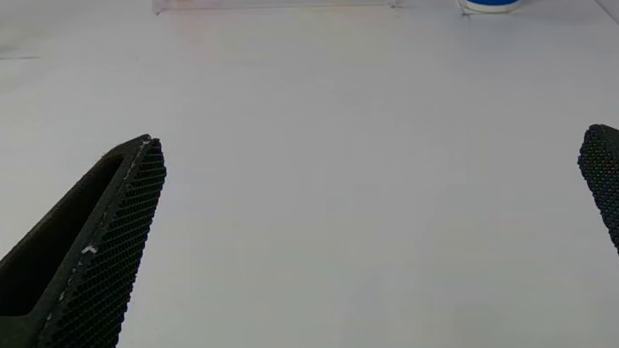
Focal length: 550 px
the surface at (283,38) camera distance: 48 cm
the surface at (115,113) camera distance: 40 cm
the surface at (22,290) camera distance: 9 cm
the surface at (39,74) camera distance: 45 cm
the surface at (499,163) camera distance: 33 cm
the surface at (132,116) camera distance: 40 cm
